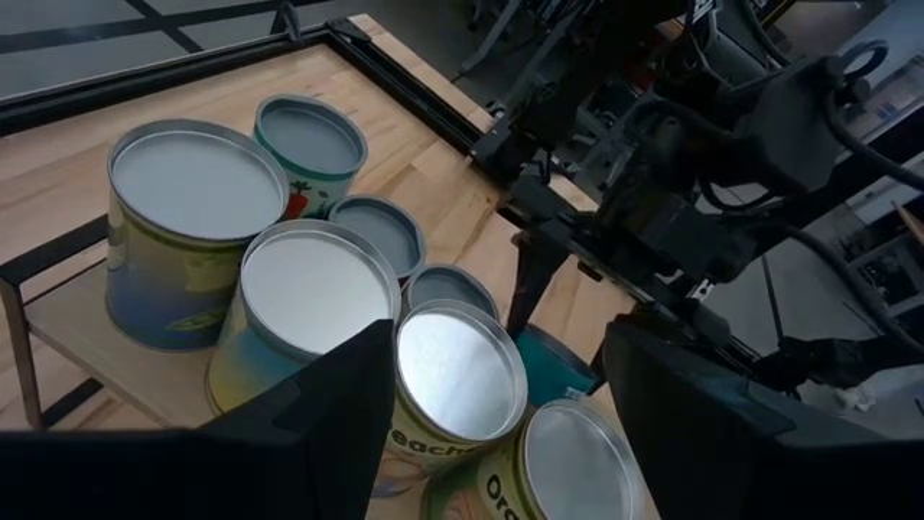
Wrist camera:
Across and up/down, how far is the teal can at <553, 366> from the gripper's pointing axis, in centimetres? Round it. The gripper should go 5 centimetres to the right and 12 centimetres down.
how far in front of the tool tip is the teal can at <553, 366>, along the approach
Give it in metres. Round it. 0.18 metres along the approach axis.
